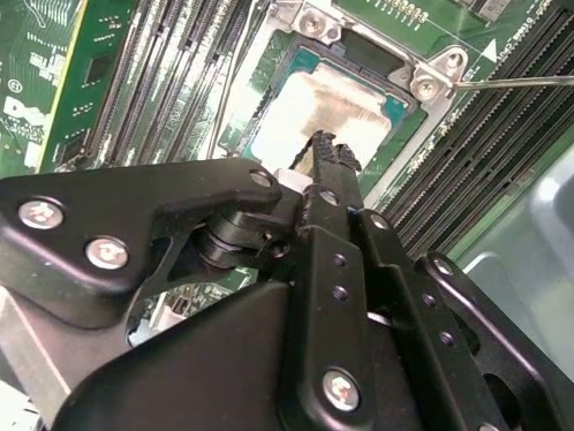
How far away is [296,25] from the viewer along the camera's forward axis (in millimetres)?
151

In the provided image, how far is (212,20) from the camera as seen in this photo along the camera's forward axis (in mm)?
153

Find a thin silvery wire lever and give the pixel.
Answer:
(548, 80)

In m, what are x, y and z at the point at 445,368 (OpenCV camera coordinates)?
(0.027, 0.026, 0.077)

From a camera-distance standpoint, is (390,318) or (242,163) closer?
(390,318)

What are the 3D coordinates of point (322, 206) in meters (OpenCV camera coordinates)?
(0.009, -0.002, 0.117)

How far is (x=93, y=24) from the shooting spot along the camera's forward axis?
0.130 metres

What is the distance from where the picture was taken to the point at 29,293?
0.216ft

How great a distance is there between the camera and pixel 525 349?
0.101 metres

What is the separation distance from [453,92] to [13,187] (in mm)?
144

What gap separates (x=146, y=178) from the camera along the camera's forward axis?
91 millimetres

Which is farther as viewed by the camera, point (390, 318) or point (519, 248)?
point (519, 248)

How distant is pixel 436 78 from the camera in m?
0.160

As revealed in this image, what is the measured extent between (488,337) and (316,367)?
57mm

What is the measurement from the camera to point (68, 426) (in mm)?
51

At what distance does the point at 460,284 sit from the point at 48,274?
0.303ft

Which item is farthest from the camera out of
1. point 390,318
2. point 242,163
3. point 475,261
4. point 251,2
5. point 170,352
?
point 475,261

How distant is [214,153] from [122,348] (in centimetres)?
12.4
